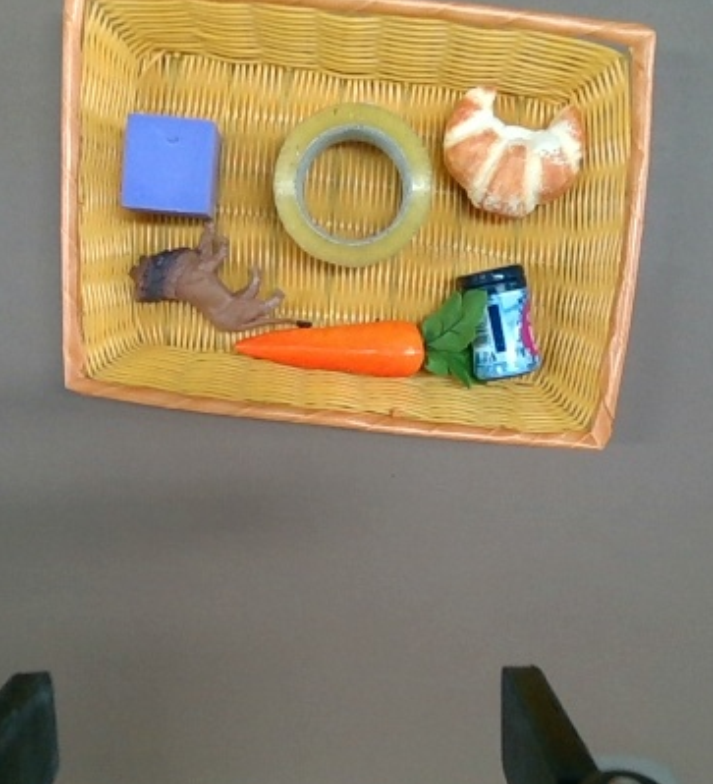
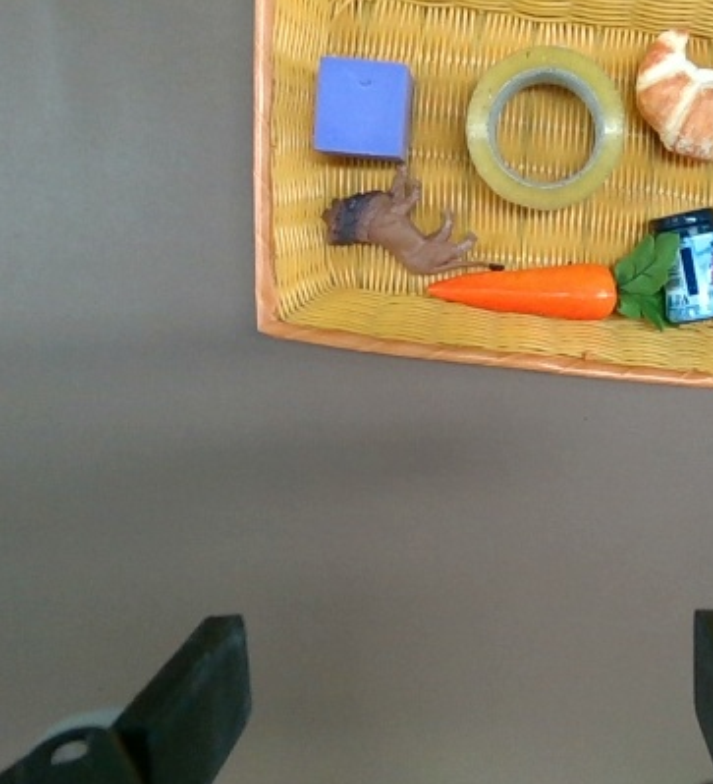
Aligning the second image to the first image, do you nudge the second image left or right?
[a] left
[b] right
[a] left
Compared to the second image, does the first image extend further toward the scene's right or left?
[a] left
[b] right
[b] right
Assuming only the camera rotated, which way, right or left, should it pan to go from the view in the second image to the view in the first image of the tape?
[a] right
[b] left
[a] right
